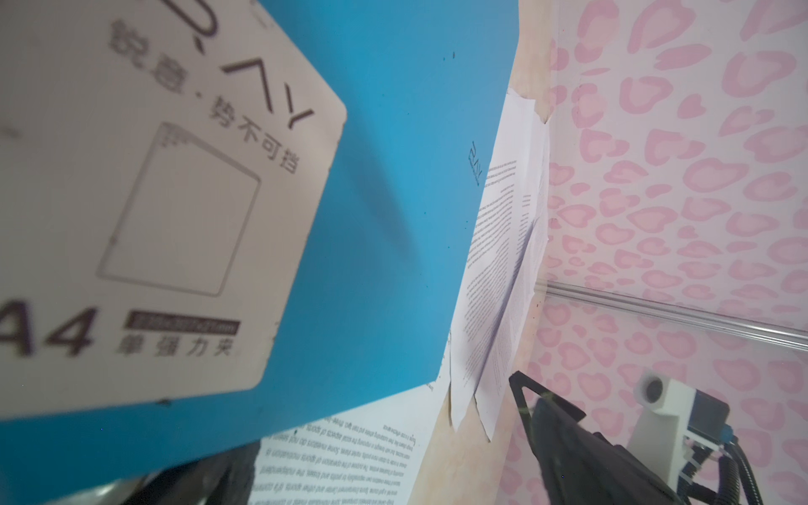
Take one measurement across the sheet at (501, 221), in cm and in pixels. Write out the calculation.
True span ≈ 36.8 cm
Edge pixels: (453, 426), (531, 100)
Span in the image = √((531 - 453)² + (426 - 100)²) = 335 px
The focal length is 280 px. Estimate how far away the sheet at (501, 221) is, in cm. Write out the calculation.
Distance from the camera = focal length × true span / span in the image = 280 × 36.8 / 335 = 30.8 cm
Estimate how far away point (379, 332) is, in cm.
13.2
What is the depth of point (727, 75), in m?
0.380
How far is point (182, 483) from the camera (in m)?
0.061
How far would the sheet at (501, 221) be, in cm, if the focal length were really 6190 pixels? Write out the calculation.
Distance from the camera = focal length × true span / span in the image = 6190 × 36.8 / 335 = 680.0 cm
